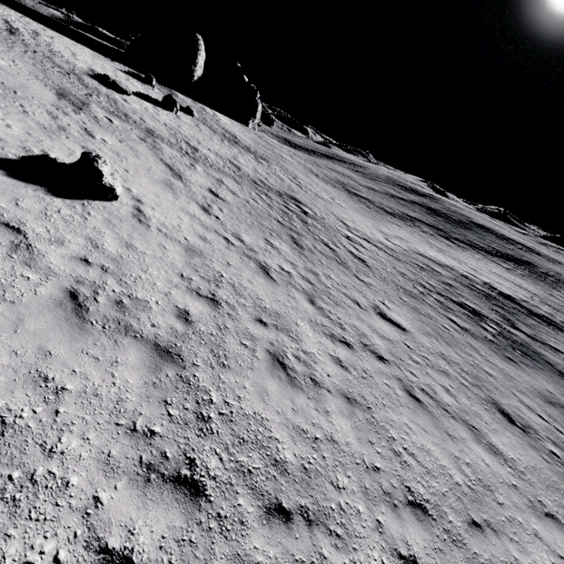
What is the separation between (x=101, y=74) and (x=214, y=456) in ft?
93.0

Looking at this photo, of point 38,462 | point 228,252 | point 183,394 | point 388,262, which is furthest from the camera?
point 388,262

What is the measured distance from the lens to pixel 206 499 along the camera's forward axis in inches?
148

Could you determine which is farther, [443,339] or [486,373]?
[443,339]

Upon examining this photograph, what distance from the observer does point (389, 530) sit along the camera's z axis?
462cm

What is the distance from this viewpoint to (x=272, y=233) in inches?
536

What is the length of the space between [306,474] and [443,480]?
335 centimetres

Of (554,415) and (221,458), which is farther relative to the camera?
(554,415)

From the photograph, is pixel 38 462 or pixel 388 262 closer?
pixel 38 462

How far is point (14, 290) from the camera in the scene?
15.6 ft

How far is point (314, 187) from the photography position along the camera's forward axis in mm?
32583

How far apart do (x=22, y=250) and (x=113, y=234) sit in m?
2.04

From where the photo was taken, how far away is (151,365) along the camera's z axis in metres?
4.93

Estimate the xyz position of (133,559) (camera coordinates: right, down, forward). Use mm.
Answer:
(-1557, 2893, 3014)

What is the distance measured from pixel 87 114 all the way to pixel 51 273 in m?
12.3

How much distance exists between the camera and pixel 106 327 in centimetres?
508

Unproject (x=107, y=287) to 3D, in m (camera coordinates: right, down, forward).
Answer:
(-3.50, 0.11, 5.82)

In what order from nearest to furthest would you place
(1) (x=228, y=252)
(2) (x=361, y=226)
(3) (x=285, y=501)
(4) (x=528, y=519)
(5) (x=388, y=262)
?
(3) (x=285, y=501) → (4) (x=528, y=519) → (1) (x=228, y=252) → (5) (x=388, y=262) → (2) (x=361, y=226)

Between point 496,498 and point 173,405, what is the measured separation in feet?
23.3

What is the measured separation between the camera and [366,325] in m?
10.2

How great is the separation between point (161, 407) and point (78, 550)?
1.75 m

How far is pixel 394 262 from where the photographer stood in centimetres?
1974

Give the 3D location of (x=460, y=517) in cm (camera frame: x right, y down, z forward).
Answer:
(336, 442, 544)
